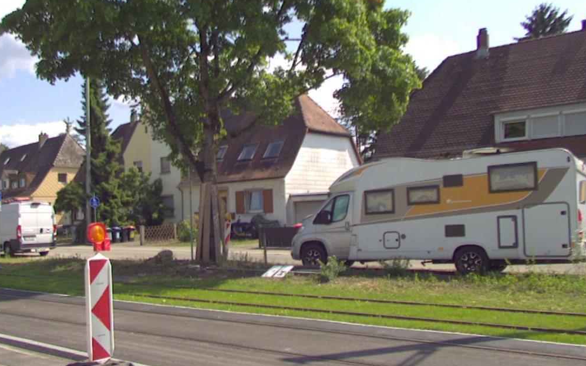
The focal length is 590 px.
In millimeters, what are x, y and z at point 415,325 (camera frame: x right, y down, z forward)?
(1728, 1999, 8684)

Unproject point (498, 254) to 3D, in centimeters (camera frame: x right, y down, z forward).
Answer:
(442, 156, 1368)

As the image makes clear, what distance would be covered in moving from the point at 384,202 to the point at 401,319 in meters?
6.14

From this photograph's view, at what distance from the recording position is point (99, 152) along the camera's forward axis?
35.2 metres

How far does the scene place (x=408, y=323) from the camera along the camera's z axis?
880 centimetres

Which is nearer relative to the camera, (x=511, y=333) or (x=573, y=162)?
(x=511, y=333)

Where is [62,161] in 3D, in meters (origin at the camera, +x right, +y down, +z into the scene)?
(-21.72, -2.07, 53.01)

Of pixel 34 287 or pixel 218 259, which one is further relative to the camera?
pixel 218 259

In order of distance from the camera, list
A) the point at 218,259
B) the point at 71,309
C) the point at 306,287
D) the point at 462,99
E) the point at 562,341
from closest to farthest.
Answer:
1. the point at 562,341
2. the point at 71,309
3. the point at 306,287
4. the point at 218,259
5. the point at 462,99

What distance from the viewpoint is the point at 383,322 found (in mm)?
8762

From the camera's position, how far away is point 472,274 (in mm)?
13920

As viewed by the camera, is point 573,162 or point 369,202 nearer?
point 573,162

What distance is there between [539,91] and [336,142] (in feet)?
40.7

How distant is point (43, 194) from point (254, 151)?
25.2 m

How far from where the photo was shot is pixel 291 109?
18.1m

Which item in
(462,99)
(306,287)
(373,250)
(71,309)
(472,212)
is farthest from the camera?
(462,99)

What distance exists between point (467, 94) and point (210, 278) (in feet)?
66.3

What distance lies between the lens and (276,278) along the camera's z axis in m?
14.2

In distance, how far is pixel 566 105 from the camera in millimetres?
26576

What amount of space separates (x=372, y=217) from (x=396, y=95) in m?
4.53

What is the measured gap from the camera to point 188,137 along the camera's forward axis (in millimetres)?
18385

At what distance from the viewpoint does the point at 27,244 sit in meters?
24.6

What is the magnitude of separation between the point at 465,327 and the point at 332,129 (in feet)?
98.6
